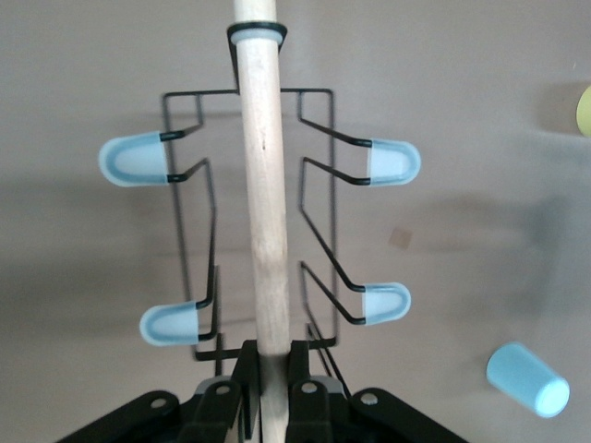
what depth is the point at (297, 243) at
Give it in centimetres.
42.8 cm.
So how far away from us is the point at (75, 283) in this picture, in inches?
14.7 in.
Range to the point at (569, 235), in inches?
21.3 in.
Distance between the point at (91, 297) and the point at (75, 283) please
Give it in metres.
0.022 m.
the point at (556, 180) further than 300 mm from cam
Yes.
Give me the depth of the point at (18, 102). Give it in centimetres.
32.7 cm.
